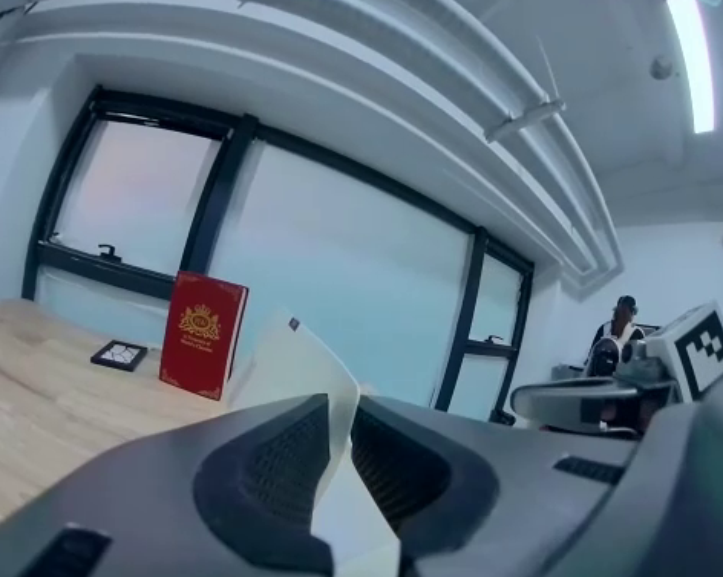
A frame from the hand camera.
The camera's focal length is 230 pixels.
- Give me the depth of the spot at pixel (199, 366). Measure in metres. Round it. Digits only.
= 0.44
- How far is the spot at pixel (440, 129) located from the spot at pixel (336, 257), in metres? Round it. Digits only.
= 0.88
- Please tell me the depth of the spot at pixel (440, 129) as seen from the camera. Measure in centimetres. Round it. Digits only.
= 103
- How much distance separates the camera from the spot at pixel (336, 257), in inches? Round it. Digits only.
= 48
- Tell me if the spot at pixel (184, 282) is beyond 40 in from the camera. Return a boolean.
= False
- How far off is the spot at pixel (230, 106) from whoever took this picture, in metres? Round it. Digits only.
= 0.83
